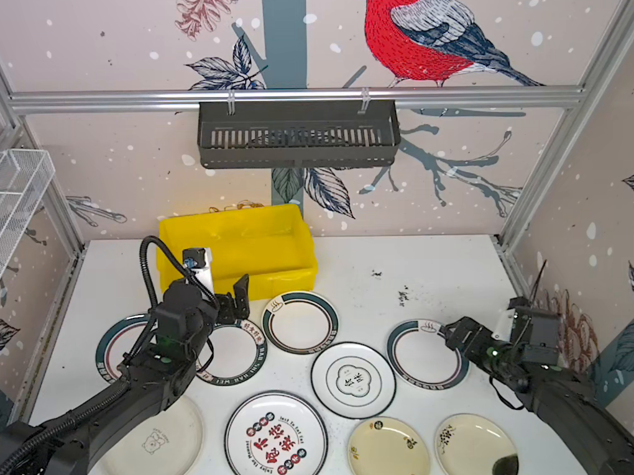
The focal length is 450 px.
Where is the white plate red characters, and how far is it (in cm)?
(276, 442), 88.0 cm
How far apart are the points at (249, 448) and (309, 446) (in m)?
0.117
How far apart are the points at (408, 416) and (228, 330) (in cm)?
43.2
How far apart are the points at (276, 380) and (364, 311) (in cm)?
28.4
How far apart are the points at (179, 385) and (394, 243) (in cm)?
80.4
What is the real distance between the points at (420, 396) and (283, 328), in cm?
33.0
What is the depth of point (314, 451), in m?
0.864
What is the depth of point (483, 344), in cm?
80.7
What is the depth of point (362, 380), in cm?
96.6
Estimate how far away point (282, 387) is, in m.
0.965
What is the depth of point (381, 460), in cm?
85.4
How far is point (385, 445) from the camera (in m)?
0.879
